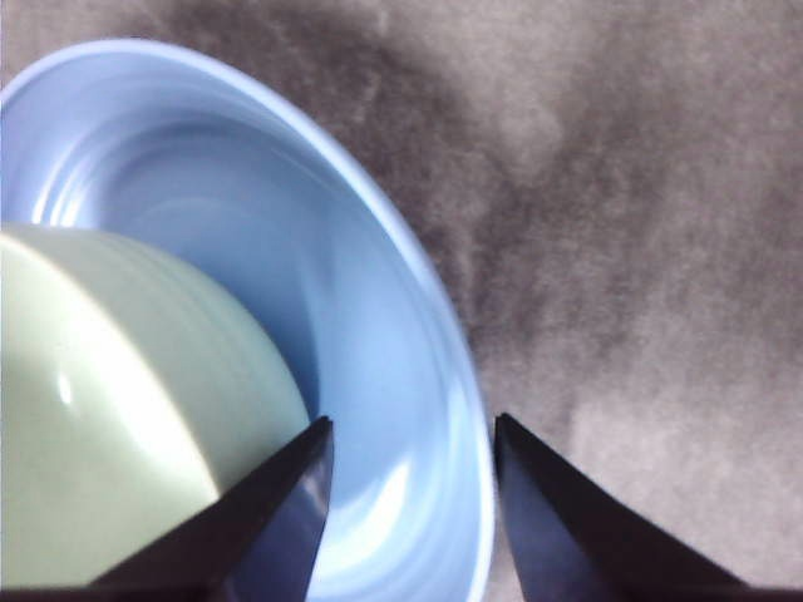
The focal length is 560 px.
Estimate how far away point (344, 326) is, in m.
0.146
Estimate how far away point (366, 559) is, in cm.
16.2
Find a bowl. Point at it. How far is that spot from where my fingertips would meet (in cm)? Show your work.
Where the fingertips would meet: at (416, 435), depth ≈ 12.3 cm
Bowl: at (143, 141), depth ≈ 15.5 cm
Forward = object depth − fingertip depth = 15.5 − 12.3 = 3.2 cm
Right of the fingertips ≈ -7.4 cm
Down from the fingertips ≈ -7.3 cm
Distance = √(forward² + right² + down²) = √(3.2² + (-7.4)² + (-7.3)²) = 10.9 cm
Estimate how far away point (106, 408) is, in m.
0.168
